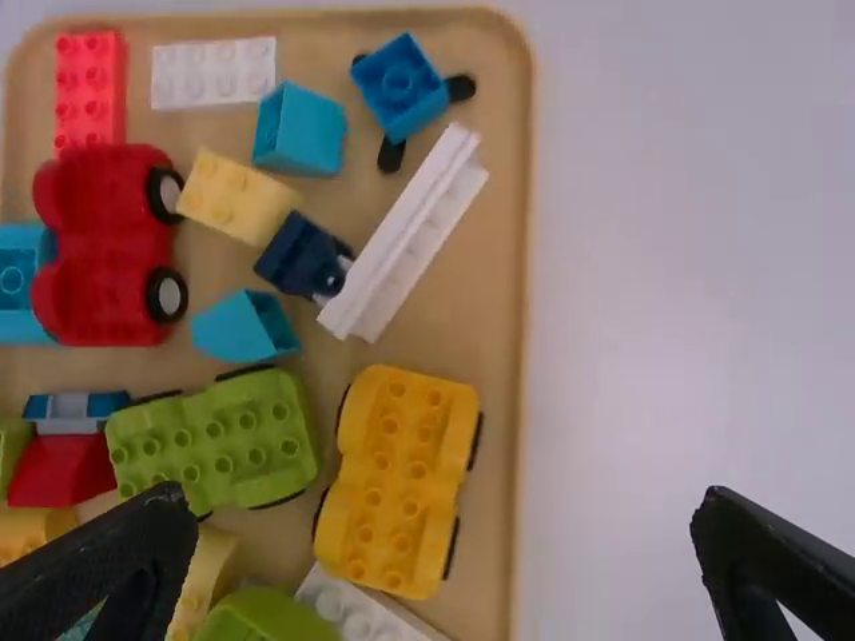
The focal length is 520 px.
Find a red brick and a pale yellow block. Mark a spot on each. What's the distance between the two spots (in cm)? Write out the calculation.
Red brick: pixel (88, 87), depth ≈ 25.9 cm
Pale yellow block: pixel (238, 199), depth ≈ 23.6 cm
Difference in the image plane ≈ 10.5 cm
Depth difference = 25.9 - 23.6 = 2.3 cm
Straight-line distance = √(difference in the image plane² + depth difference²) = √(10.5² + 2.3²) = 10.7 cm
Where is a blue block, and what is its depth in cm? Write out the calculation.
Location: (402, 83)
Opposite edges: (378, 50), (425, 124)
Span in the image = √((425 - 378)² + (124 - 50)²) = 88 px
True span ≈ 3.7 cm
Depth = focal length × true span / span in the image = 520 × 3.7 / 88 = 21.9 cm
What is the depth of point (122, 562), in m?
0.07
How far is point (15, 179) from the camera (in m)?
0.27
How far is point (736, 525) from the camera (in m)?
0.08
